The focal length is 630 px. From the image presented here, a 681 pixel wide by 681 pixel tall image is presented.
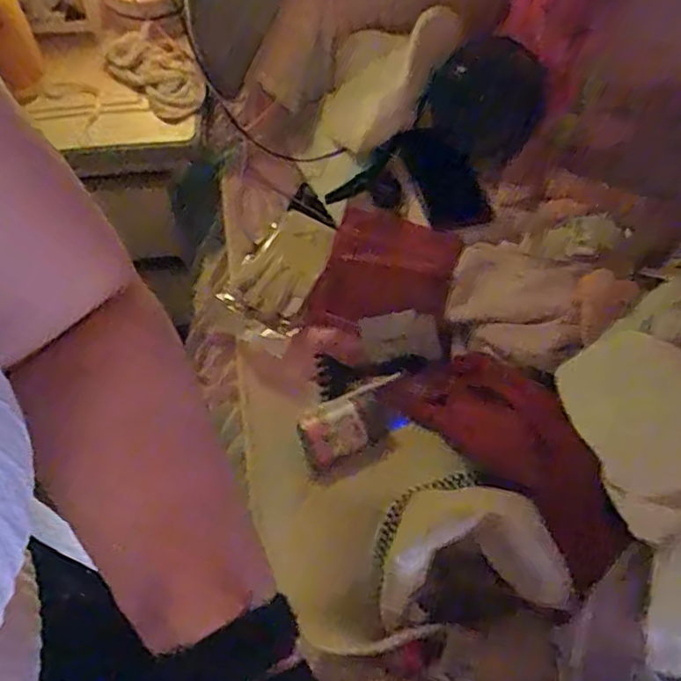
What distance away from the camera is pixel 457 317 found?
71.0cm

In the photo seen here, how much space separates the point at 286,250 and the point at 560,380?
1.226 feet

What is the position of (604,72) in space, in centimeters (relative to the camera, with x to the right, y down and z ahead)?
(29.6, -30.1, 70.5)

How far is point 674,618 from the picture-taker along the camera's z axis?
44.9cm

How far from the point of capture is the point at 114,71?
83.4 centimetres

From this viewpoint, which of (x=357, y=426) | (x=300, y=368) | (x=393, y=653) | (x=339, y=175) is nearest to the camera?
(x=393, y=653)

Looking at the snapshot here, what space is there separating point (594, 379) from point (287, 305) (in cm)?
34.0

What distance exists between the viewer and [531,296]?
64.7 centimetres

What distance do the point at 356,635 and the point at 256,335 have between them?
330mm

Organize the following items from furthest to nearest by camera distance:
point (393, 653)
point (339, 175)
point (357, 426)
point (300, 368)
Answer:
point (339, 175)
point (300, 368)
point (357, 426)
point (393, 653)

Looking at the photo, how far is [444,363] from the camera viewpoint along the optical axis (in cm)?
68.0

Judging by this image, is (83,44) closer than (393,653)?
No

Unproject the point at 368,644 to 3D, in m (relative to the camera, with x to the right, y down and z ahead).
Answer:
(0.024, 0.267, 0.551)

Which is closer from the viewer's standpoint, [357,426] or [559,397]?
[559,397]

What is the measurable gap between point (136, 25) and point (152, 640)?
0.82m

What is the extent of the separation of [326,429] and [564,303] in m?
0.27

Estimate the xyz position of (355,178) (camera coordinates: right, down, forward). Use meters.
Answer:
(0.018, -0.203, 0.784)

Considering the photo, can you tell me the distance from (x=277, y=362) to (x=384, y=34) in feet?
1.39

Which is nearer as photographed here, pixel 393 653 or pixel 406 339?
pixel 393 653

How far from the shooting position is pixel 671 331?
19.82 inches

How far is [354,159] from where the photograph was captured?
0.80 m

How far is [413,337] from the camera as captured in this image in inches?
27.92

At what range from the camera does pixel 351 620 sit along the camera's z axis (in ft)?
1.86
